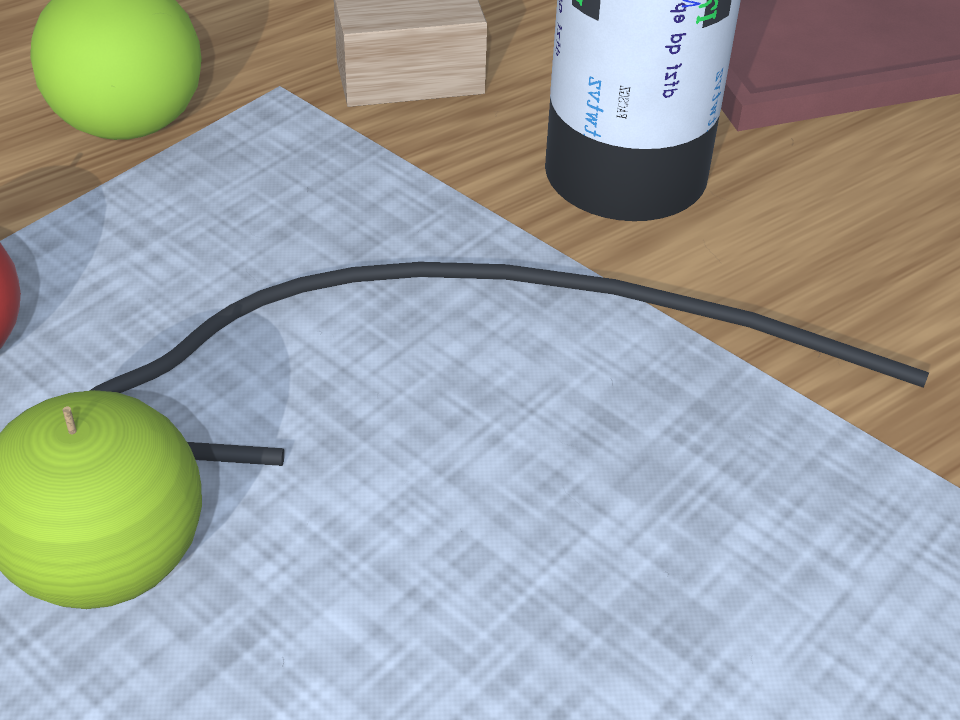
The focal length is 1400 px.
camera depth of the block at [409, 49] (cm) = 66.4
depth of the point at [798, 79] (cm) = 70.3
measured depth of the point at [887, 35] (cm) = 73.4
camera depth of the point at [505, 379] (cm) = 55.4
